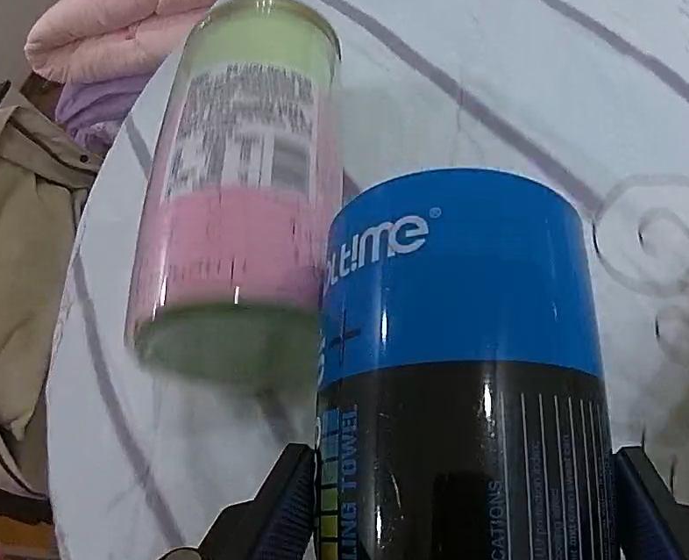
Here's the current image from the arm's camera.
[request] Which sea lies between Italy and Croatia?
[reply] The Adriatic Sea
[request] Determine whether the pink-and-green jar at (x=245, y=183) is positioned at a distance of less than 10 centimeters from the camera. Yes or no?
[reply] No
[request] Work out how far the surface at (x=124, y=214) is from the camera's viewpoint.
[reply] 25.8 centimeters from the camera.
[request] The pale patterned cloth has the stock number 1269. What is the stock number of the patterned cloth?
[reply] The patterned cloth's stock number is 1269.
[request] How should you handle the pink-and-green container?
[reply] Grip it gently around its sides so that it doesn't get crushed or roll away.
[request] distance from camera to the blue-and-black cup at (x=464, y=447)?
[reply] Close to 8.5 centimeters.
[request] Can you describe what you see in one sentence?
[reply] A blue-and-black cylinder sits between two dark gripper fingers, next to a pink-and-green cylinder on a pale patterned cloth, with folded fabric at the upper left.
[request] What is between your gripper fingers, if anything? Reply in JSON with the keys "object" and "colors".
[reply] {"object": "cylindrical container", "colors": ["blue", "black"]}
